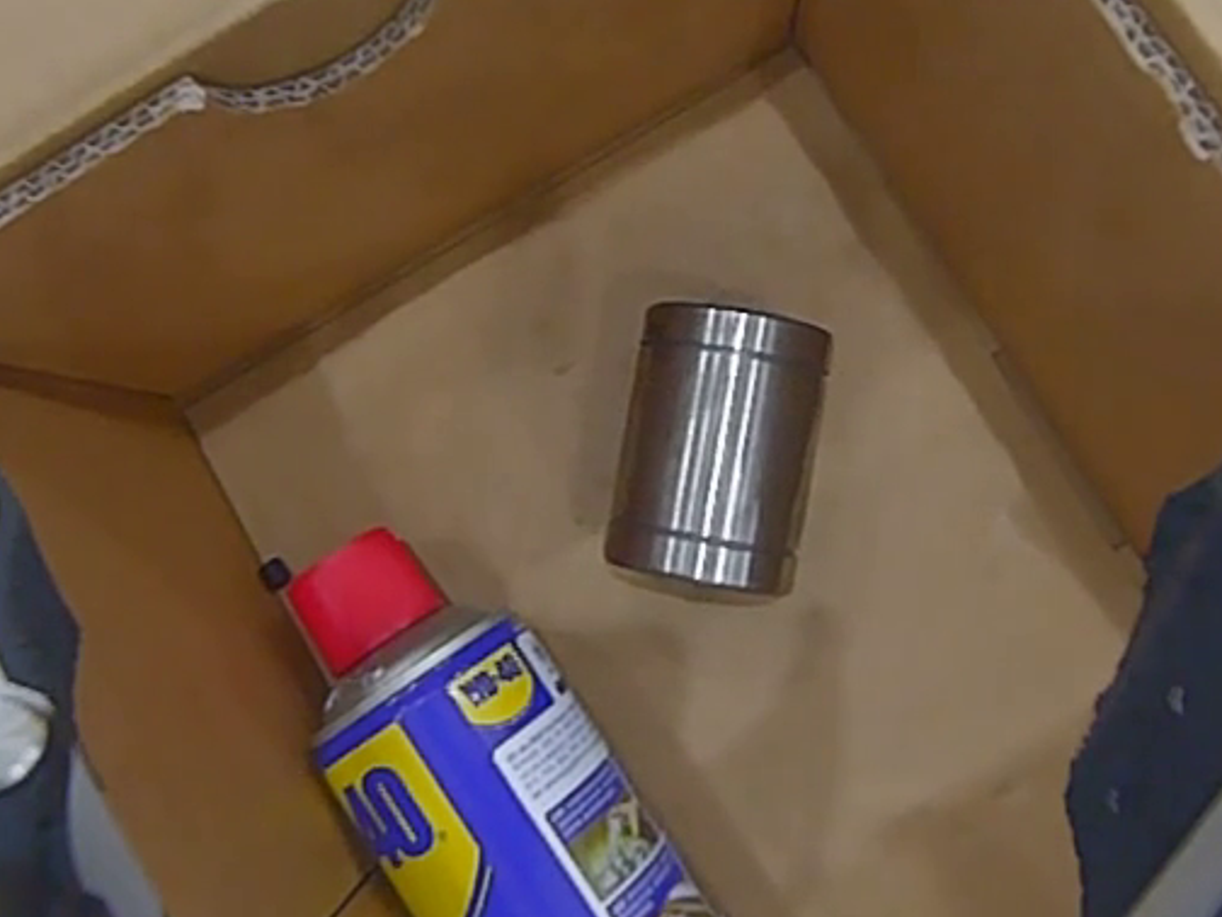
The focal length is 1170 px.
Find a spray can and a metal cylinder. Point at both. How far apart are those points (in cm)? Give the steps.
Spray can: pixel (551, 876), depth ≈ 26.9 cm
Metal cylinder: pixel (718, 452), depth ≈ 28.9 cm
Gap across the image ≈ 10.6 cm
Depth gap = 28.9 - 26.9 = 2.0 cm
Straight-line distance = sqrt(gap across the image^2 + depth gap^2) = sqrt(10.6^2 + 2.0^2) = 10.8 cm
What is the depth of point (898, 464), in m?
0.332
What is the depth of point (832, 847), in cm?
32.5
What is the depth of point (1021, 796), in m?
0.321
